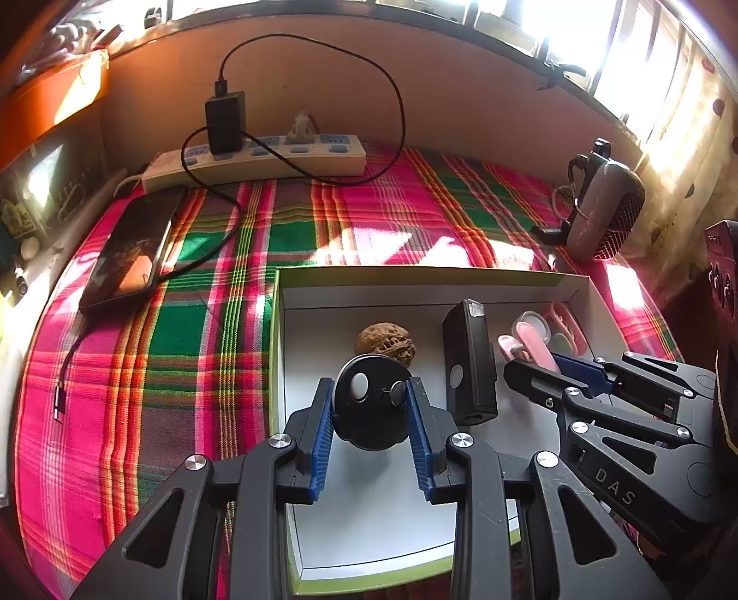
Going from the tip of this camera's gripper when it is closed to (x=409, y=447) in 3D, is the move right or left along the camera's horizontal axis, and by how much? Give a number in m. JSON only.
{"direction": "right", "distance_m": 0.020}

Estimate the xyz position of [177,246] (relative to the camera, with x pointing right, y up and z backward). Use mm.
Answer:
(-153, 54, -185)

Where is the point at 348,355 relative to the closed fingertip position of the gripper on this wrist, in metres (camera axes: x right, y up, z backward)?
(-0.011, 0.012, -0.023)

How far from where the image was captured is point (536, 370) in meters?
0.126

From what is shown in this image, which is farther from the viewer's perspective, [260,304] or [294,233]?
[294,233]

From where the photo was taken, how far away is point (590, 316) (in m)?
0.186

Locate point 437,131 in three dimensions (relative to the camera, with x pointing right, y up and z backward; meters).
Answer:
(0.105, 0.276, -0.359)

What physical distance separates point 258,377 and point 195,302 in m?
0.070

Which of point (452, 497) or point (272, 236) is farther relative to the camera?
point (272, 236)

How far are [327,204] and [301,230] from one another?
0.046 meters

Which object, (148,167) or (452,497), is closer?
(452,497)

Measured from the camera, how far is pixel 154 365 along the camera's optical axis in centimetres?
12.9

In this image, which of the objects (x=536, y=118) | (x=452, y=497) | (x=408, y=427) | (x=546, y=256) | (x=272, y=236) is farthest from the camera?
(x=536, y=118)

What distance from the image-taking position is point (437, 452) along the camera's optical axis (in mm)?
70

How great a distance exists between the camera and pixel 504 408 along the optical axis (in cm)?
14.8

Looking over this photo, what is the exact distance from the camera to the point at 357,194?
0.852 feet

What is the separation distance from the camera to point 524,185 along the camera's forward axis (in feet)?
1.242

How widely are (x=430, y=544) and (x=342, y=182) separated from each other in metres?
0.298

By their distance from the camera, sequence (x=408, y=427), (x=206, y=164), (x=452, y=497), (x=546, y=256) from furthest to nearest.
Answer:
(x=546, y=256), (x=206, y=164), (x=408, y=427), (x=452, y=497)

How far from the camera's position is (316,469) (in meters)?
0.068

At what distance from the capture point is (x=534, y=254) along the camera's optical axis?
0.250 meters

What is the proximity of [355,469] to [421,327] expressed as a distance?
9.2cm

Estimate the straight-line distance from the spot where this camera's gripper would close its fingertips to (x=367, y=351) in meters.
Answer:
0.018

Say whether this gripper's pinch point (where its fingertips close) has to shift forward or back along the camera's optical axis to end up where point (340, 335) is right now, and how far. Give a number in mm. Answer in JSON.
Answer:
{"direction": "forward", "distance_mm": 29}

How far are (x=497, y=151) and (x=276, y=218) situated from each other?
391 mm

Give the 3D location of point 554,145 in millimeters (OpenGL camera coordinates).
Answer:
(339, 308, -369)

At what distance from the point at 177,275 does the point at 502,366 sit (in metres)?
0.229
